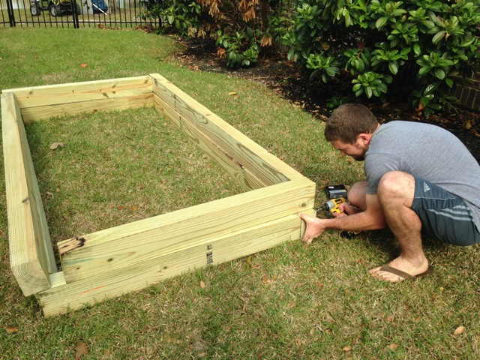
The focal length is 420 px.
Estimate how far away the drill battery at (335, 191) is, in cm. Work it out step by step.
Opposite edges: (324, 192), (347, 191)
Physical span ~ 18.8 cm
Span in pixels = sqrt((347 - 324)**2 + (192 - 191)**2) = 23 px
Distance = focal length * physical span / span in pixels = 420 * 18.8 / 23 = 343.3 cm
